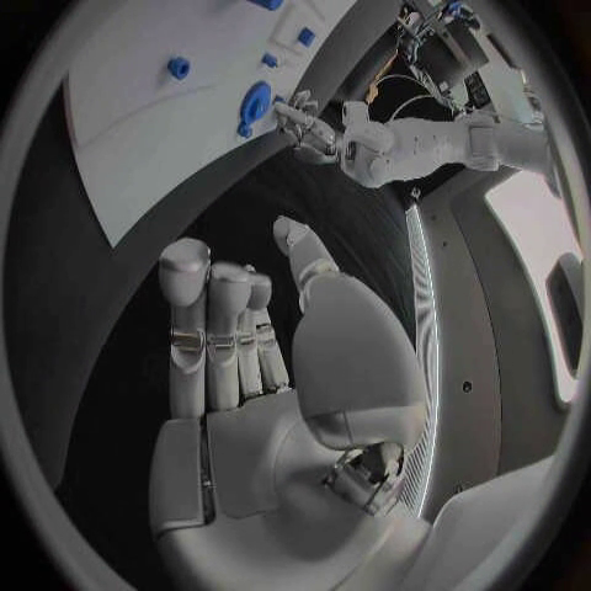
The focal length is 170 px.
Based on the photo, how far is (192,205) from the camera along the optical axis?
0.256m

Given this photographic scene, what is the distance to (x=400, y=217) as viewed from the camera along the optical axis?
2.181m

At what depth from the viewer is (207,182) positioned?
25.5 cm

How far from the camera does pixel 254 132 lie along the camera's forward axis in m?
0.259

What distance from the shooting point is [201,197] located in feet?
0.886

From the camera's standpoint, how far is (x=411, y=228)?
225.9 centimetres

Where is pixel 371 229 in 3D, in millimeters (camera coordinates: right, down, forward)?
(750, -490, 1399)

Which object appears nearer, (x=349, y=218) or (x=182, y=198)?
(x=182, y=198)

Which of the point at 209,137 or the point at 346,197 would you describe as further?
the point at 346,197

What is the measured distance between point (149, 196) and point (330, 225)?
1061 millimetres

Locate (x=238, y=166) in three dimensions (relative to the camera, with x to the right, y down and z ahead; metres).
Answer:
(-0.119, -0.235, 0.327)

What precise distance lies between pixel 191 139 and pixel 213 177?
12.9 cm

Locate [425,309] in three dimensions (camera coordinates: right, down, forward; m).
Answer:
(1.446, 0.123, 1.438)

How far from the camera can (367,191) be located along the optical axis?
1.655 meters

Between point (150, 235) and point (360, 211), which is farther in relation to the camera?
point (360, 211)

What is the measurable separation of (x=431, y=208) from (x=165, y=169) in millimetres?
3340

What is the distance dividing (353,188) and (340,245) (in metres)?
0.776

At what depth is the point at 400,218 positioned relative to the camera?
2143 millimetres

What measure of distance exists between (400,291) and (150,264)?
175.8 centimetres

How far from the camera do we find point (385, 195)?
206.6 centimetres

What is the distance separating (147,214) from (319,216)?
100.3 centimetres

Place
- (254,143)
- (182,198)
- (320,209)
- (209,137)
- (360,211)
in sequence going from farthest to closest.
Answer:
(360,211), (320,209), (254,143), (182,198), (209,137)

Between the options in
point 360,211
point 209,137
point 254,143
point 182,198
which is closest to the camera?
point 209,137
